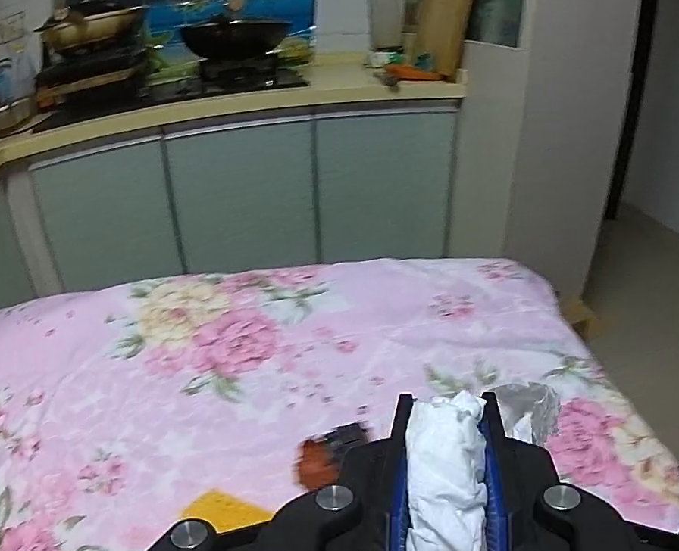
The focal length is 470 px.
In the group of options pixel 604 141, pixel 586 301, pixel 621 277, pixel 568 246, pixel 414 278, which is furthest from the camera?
pixel 621 277

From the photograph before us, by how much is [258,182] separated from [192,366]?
79.5cm

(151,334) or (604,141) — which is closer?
(151,334)

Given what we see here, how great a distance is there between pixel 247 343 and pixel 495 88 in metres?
0.86

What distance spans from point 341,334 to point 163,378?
16.2cm

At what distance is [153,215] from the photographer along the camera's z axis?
1.08 m

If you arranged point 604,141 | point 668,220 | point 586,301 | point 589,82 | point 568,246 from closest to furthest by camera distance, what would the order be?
point 589,82
point 604,141
point 568,246
point 586,301
point 668,220

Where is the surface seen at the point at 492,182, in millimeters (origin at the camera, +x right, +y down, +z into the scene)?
(358, -227, 1059)

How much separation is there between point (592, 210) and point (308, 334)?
0.97 meters

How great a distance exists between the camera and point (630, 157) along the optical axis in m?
2.08

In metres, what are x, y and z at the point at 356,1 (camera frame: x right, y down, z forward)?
(0.013, -0.946, 1.420)

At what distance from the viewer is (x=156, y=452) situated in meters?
0.31

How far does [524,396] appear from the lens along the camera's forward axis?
0.11 metres

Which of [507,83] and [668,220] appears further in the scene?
[668,220]

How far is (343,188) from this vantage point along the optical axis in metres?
1.18

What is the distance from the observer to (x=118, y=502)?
0.891 feet

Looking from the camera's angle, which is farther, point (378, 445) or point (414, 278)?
point (414, 278)

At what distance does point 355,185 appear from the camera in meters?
1.18

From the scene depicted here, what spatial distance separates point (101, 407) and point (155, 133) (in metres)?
0.81

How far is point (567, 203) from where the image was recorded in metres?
1.04

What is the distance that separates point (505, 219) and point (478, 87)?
33.5 cm

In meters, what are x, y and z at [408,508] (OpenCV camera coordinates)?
(0.013, 0.049, 0.088)

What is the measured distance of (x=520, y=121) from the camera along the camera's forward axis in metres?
0.90
